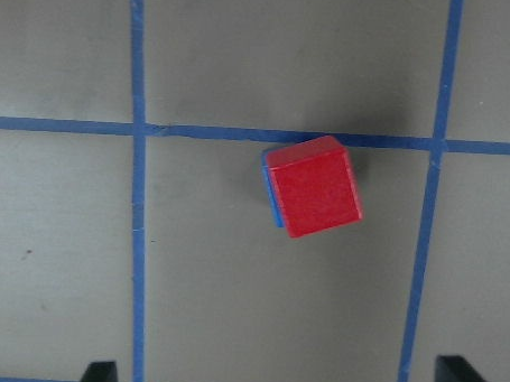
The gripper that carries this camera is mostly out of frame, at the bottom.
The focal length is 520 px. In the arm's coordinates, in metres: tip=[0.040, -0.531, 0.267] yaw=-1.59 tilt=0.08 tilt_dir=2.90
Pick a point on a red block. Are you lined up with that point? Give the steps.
Red block: pixel (313, 182)
Spot straight below the gripper: (254, 192)
Error right in the image ≈ 0.035 m
Error up in the image ≈ 0.026 m
Image right, in the arm's axes = (cos(yaw), sin(yaw)) = (cos(-1.59), sin(-1.59)) = (-0.019, -1.000)
Image up, in the arm's axes = (-sin(yaw), cos(yaw)) = (1.000, -0.019)
Move = error right × image right + error up × image up = 0.035 × (-0.019, -1.000) + 0.026 × (1.000, -0.019) = (0.025, -0.035) m
Target = tip + move = (0.040, -0.531) + (0.025, -0.035) = (0.065, -0.566) m
Length of the move = √(0.025² + (-0.035)²) = 0.043 m
Lined up (within 0.02 m)? 0.043 ≥ 0.02, so no
